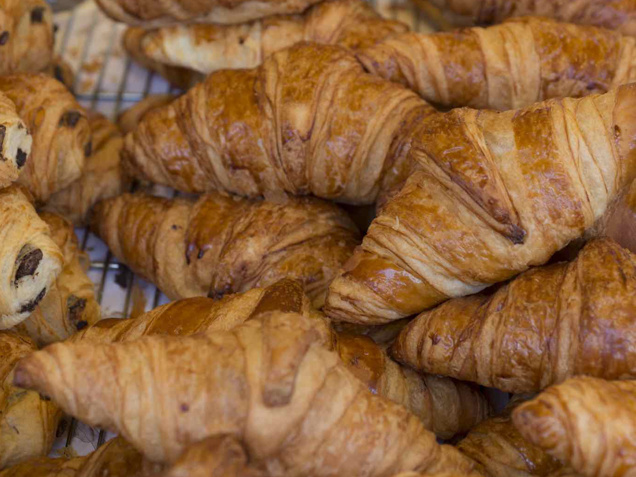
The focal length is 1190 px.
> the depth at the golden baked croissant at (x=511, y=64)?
Somewhere near 51.4 cm.
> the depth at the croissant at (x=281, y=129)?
Somewhere near 50.1 cm.
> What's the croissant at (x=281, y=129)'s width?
6.0 cm or so.
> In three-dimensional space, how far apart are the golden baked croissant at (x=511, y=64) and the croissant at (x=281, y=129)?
Roughly 10.4 cm.
